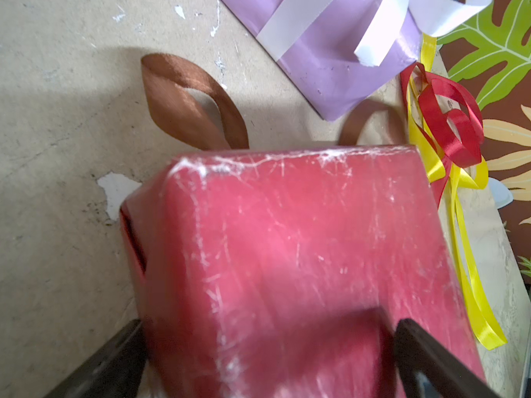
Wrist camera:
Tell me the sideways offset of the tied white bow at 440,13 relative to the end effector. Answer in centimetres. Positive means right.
+9.7
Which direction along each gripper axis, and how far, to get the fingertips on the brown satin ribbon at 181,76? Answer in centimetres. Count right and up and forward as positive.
(-4.8, +7.5, +8.4)
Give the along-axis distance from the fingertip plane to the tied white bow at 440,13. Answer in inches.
4.6
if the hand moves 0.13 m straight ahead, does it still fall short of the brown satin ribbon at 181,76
nope
